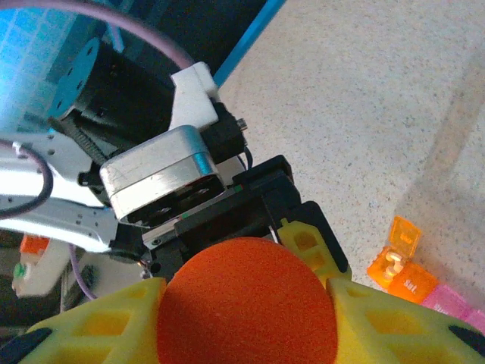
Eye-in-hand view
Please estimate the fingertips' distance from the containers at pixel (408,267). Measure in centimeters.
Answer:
26.0 centimeters
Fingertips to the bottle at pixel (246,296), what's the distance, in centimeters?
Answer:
1.5 centimeters
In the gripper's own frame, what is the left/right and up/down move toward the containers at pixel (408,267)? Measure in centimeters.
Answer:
right: 16.1 centimeters; down: 13.0 centimeters
